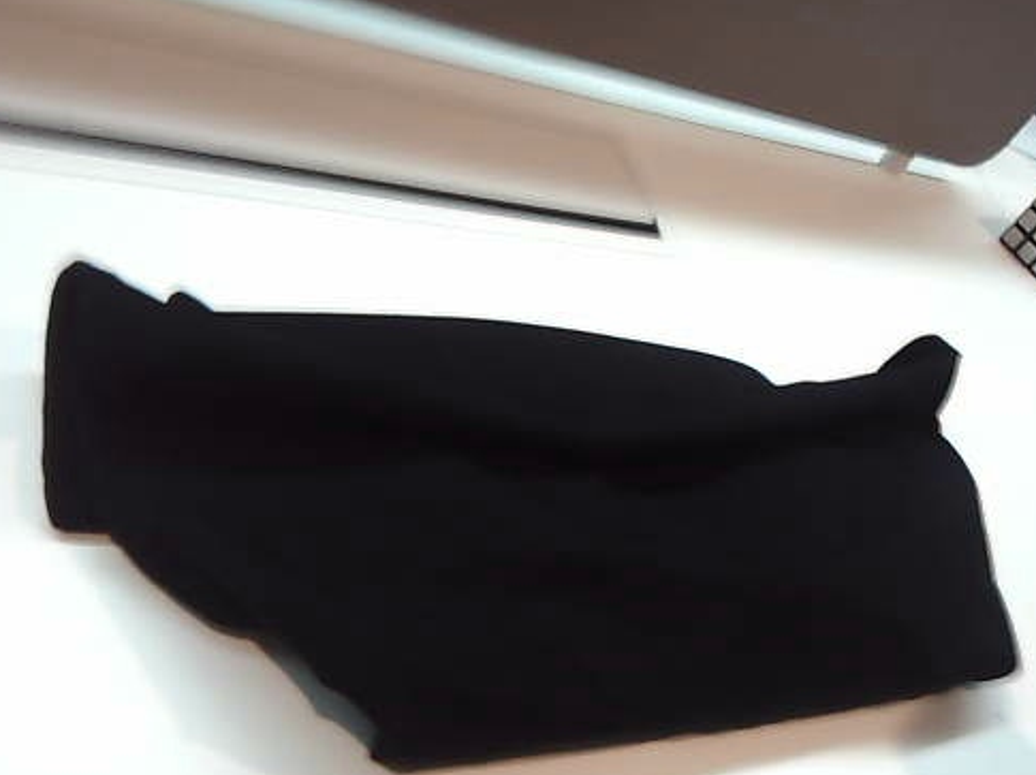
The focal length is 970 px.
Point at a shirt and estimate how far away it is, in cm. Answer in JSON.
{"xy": [505, 539], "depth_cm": 36.2}
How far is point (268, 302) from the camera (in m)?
0.424
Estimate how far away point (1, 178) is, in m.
0.398
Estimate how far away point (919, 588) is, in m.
0.468
